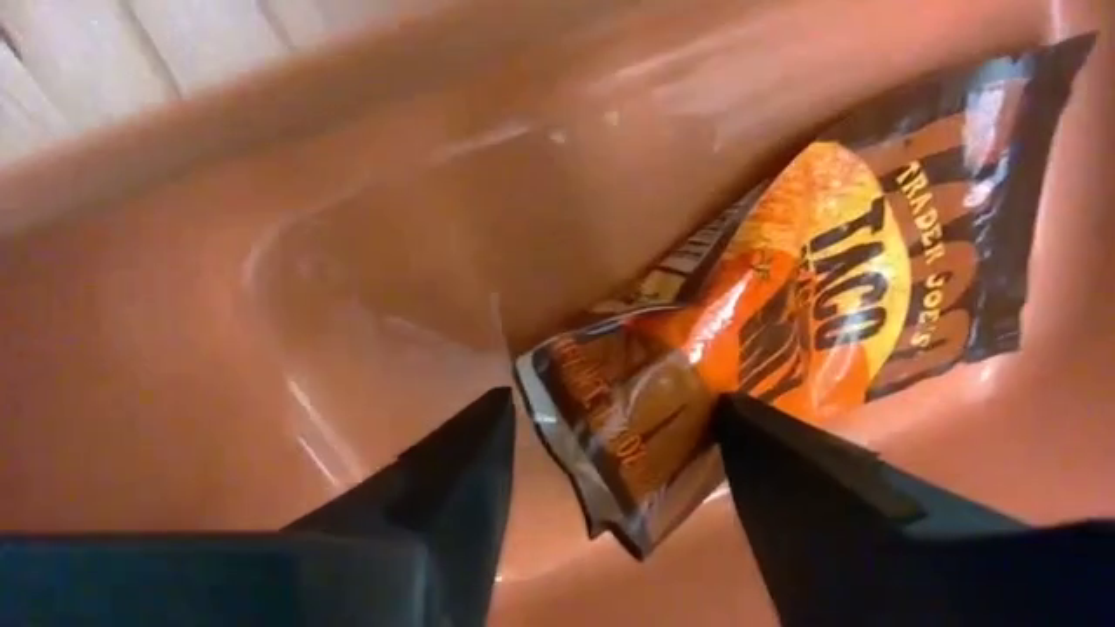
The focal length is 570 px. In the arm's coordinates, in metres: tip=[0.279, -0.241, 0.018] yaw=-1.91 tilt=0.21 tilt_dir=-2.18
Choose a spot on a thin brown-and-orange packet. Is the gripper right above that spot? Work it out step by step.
Thin brown-and-orange packet: pixel (819, 277)
Going straight down, the gripper lands at: (619, 413)
Error right in the image: about 0.042 m
Error up in the image: about 0.022 m
Image right, in the arm's axes = (cos(yaw), sin(yaw)) = (cos(-1.91), sin(-1.91)) = (-0.333, -0.943)
Image up, in the arm's axes = (-sin(yaw), cos(yaw)) = (0.943, -0.333)
Move = error right * image right + error up * image up = 0.042 * (-0.333, -0.943) + 0.022 * (0.943, -0.333) = (0.007, -0.047) m
Goal = tip + move = (0.279, -0.241) + (0.007, -0.047) = (0.286, -0.288) m
Distance to move = sqrt(0.007^2 + (-0.047)^2) = 0.048 m
Lined up (within 0.02 m)? 0.048 >= 0.02, so no
